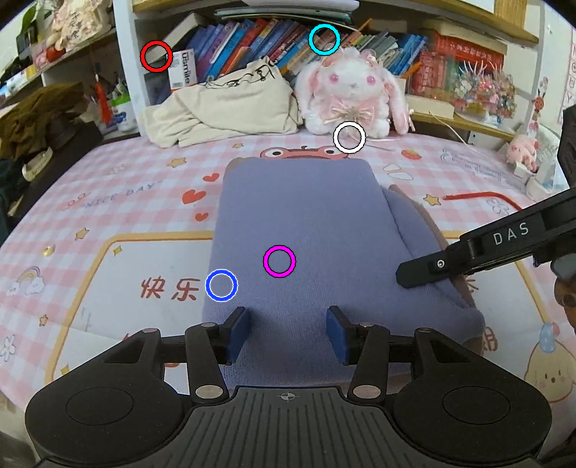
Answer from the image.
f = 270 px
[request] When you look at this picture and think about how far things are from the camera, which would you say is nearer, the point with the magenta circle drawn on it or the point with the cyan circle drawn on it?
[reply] point with the magenta circle drawn on it
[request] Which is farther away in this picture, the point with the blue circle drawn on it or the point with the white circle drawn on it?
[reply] point with the white circle drawn on it
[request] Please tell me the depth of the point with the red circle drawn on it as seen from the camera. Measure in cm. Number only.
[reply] 43.0
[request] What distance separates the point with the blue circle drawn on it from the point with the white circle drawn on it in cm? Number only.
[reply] 39.2
